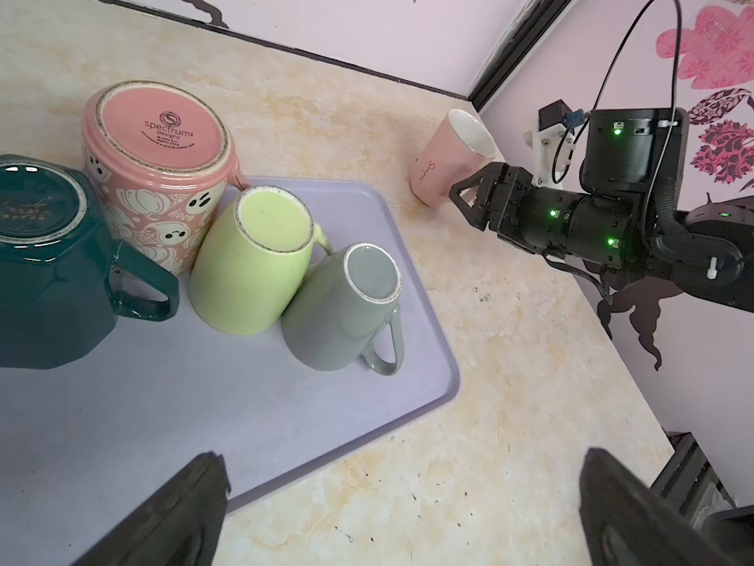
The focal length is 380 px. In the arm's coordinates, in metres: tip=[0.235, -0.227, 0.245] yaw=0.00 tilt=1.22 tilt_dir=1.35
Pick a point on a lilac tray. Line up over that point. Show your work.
Lilac tray: at (51, 449)
Where the gripper would land: (213, 550)
Offset right in the picture ~ -0.105 m
Offset up in the picture ~ 0.041 m
Picture right, in the arm's axes = (cos(yaw), sin(yaw)) = (cos(0.00), sin(0.00)) = (1.000, 0.000)
Picture up, in the arm's axes = (-sin(yaw), cos(yaw)) = (0.000, 1.000)
Move = offset right * picture right + offset up * picture up = -0.105 * (1.000, 0.000) + 0.041 * (0.000, 1.000) = (-0.105, 0.041) m
New position = tip + move = (0.235, -0.227) + (-0.105, 0.041) = (0.130, -0.186) m
Length of the move = sqrt((-0.105)**2 + 0.041**2) = 0.113 m
Lined up to begin with (within 0.02 m)? 0.113 >= 0.02, so no
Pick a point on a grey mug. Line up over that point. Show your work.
Grey mug: at (338, 313)
Where the gripper would land: (213, 550)
Offset right in the picture ~ 0.037 m
Offset up in the picture ~ 0.135 m
Picture right, in the arm's axes = (cos(yaw), sin(yaw)) = (cos(0.00), sin(0.00)) = (1.000, 0.000)
Picture up, in the arm's axes = (-sin(yaw), cos(yaw)) = (0.000, 1.000)
Move = offset right * picture right + offset up * picture up = 0.037 * (1.000, 0.000) + 0.135 * (0.000, 1.000) = (0.037, 0.135) m
New position = tip + move = (0.235, -0.227) + (0.037, 0.135) = (0.272, -0.092) m
Length of the move = sqrt(0.037**2 + 0.135**2) = 0.140 m
Lined up to begin with (within 0.02 m)? 0.140 >= 0.02, so no
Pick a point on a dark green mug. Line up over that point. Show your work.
Dark green mug: at (21, 248)
Where the gripper would land: (213, 550)
Offset right in the picture ~ -0.135 m
Offset up in the picture ~ 0.094 m
Picture right, in the arm's axes = (cos(yaw), sin(yaw)) = (cos(0.00), sin(0.00)) = (1.000, 0.000)
Picture up, in the arm's axes = (-sin(yaw), cos(yaw)) = (0.000, 1.000)
Move = offset right * picture right + offset up * picture up = -0.135 * (1.000, 0.000) + 0.094 * (0.000, 1.000) = (-0.135, 0.094) m
New position = tip + move = (0.235, -0.227) + (-0.135, 0.094) = (0.100, -0.133) m
Length of the move = sqrt((-0.135)**2 + 0.094**2) = 0.165 m
Lined up to begin with (within 0.02 m)? 0.165 >= 0.02, so no
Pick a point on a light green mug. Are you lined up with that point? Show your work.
Light green mug: at (257, 246)
Where the gripper would land: (213, 550)
Offset right in the picture ~ -0.035 m, after correcting for the viewing angle (in raw pixels, the point is right of the landing spot)
Offset up in the picture ~ 0.145 m
Picture right, in the arm's axes = (cos(yaw), sin(yaw)) = (cos(0.00), sin(0.00)) = (1.000, 0.000)
Picture up, in the arm's axes = (-sin(yaw), cos(yaw)) = (0.000, 1.000)
Move = offset right * picture right + offset up * picture up = -0.035 * (1.000, 0.000) + 0.145 * (0.000, 1.000) = (-0.035, 0.145) m
New position = tip + move = (0.235, -0.227) + (-0.035, 0.145) = (0.200, -0.082) m
Length of the move = sqrt((-0.035)**2 + 0.145**2) = 0.149 m
Lined up (within 0.02 m)? 0.149 >= 0.02, so no
